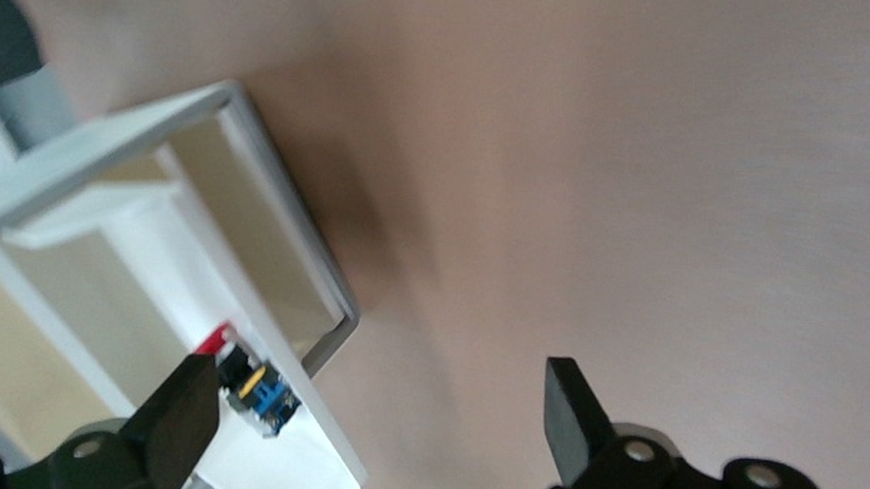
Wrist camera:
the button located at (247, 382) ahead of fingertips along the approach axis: 19.1 cm
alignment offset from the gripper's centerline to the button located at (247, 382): Left: 10.1 cm; down: 8.9 cm
